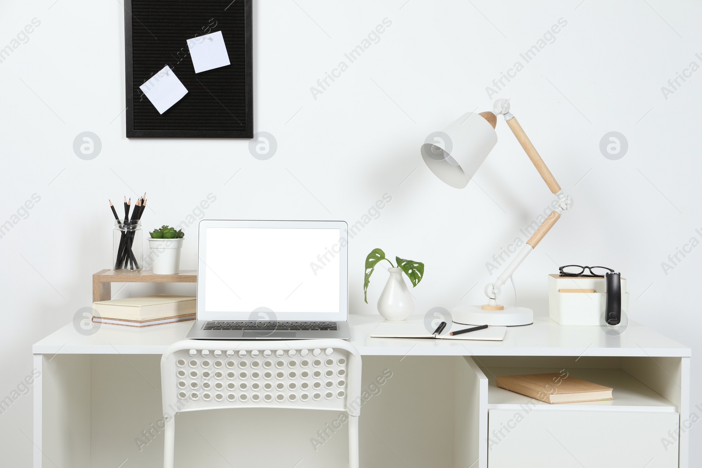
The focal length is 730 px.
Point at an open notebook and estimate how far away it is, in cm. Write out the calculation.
Position in the image: (423, 332)
Edge pixels: (374, 330), (504, 334)
Span in the image = √((504 − 374)² + (334 − 330)²) = 130 px
True span ≈ 27.4 cm
Distance from the camera = focal length × true span ÷ span in the image = 730 × 27.4 ÷ 130 = 153.9 cm
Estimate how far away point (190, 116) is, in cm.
179.8
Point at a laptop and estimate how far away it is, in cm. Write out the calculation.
Position in the image: (272, 280)
Edge pixels: (197, 284), (347, 277)
Span in the image = √((347 − 197)² + (284 − 277)²) = 150 px
True span ≈ 32.9 cm
Distance from the camera = focal length × true span ÷ span in the image = 730 × 32.9 ÷ 150 = 160.1 cm
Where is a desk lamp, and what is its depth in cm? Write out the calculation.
Position in the image: (459, 173)
Edge pixels: (476, 113), (510, 324)
Span in the image = √((510 − 476)² + (324 − 113)²) = 214 px
True span ≈ 47.1 cm
Distance from the camera = focal length × true span ÷ span in the image = 730 × 47.1 ÷ 214 = 160.7 cm
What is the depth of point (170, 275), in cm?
164.6
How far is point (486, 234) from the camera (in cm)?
183.2
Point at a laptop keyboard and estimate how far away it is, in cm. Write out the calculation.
Position in the image: (268, 326)
Edge pixels: (205, 324), (337, 326)
Span in the image = √((337 − 205)² + (326 − 324)²) = 132 px
True span ≈ 28.1 cm
Distance from the camera = focal length × true span ÷ span in the image = 730 × 28.1 ÷ 132 = 155.4 cm
